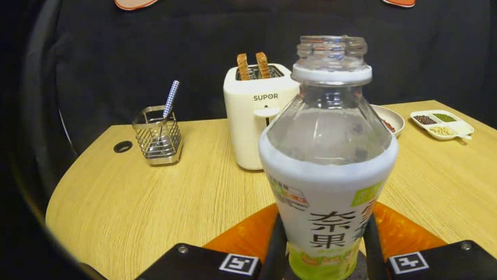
### Which one is closer up, the counter at (171,196) or the uncapped juice bottle at (327,155)?
the uncapped juice bottle

### Give me the depth of the point at (491,132).
about 29.4 cm

### In this image, which is closer: the point at (397,2) or the point at (374,220)?
the point at (374,220)

